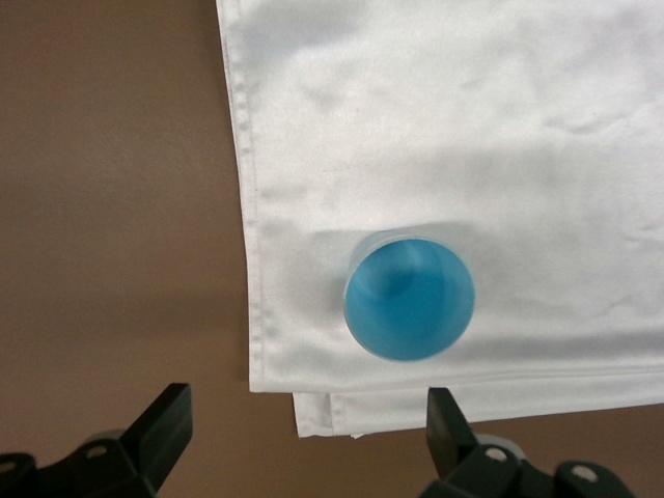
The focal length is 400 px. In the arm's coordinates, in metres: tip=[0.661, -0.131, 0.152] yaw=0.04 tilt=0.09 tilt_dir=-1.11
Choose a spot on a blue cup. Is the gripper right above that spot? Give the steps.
Blue cup: at (409, 291)
Going straight down, the gripper lands at: (314, 301)
Error right in the picture ≈ 0.073 m
Error up in the picture ≈ 0.007 m
Picture right, in the arm's axes = (cos(yaw), sin(yaw)) = (cos(0.04), sin(0.04)) = (0.999, 0.040)
Picture up, in the arm's axes = (-sin(yaw), cos(yaw)) = (-0.040, 0.999)
Move = error right × picture right + error up × picture up = 0.073 × (0.999, 0.040) + 0.007 × (-0.040, 0.999) = (0.073, 0.010) m
Target = tip + move = (0.661, -0.131) + (0.073, 0.010) = (0.734, -0.121) m
Distance to move = √(0.073² + 0.010²) = 0.074 m
Lined up (within 0.02 m)? 0.074 ≥ 0.02, so no
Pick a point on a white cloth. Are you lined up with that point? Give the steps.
White cloth: at (490, 129)
Going straight down, the gripper lands at: (314, 301)
Error right in the picture ≈ 0.132 m
Error up in the picture ≈ 0.128 m
Picture right, in the arm's axes = (cos(yaw), sin(yaw)) = (cos(0.04), sin(0.04)) = (0.999, 0.040)
Picture up, in the arm's axes = (-sin(yaw), cos(yaw)) = (-0.040, 0.999)
Move = error right × picture right + error up × picture up = 0.132 × (0.999, 0.040) + 0.128 × (-0.040, 0.999) = (0.127, 0.133) m
Target = tip + move = (0.661, -0.131) + (0.127, 0.133) = (0.788, 0.002) m
Distance to move = √(0.127² + 0.133²) = 0.184 m
Lined up (within 0.02 m)? 0.184 ≥ 0.02, so no
